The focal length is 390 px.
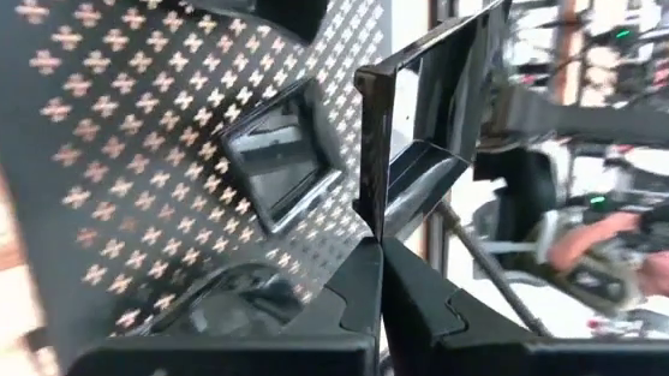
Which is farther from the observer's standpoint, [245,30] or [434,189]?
[245,30]

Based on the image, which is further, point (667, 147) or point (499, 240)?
point (499, 240)

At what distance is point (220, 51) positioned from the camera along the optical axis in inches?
7.13

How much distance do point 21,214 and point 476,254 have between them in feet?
1.998

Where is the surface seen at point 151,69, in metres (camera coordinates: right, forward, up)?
(-0.074, 0.160, 0.048)

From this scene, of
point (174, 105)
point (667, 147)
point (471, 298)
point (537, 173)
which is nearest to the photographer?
point (471, 298)

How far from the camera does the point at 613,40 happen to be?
137.1cm

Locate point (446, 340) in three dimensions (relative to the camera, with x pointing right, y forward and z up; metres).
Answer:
(0.017, 0.057, -0.023)

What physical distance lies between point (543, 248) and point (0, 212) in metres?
1.933

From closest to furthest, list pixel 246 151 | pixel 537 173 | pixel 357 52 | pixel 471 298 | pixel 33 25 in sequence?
1. pixel 471 298
2. pixel 33 25
3. pixel 246 151
4. pixel 357 52
5. pixel 537 173

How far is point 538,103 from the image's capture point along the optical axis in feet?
1.745

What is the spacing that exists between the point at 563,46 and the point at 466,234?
3.822 feet

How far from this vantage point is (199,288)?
6.60 inches

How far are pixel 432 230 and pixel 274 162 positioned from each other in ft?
1.730

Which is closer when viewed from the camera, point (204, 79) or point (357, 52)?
point (204, 79)

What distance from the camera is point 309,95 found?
8.19 inches

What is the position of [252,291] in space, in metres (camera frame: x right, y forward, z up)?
(-0.039, 0.188, -0.050)

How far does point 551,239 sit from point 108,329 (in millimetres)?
1938

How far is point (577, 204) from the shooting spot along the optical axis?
1.709 meters

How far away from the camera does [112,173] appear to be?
15.5cm

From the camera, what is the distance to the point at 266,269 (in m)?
0.199

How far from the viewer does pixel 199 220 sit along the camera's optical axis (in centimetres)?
18.7

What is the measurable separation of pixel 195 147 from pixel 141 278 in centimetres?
6.2
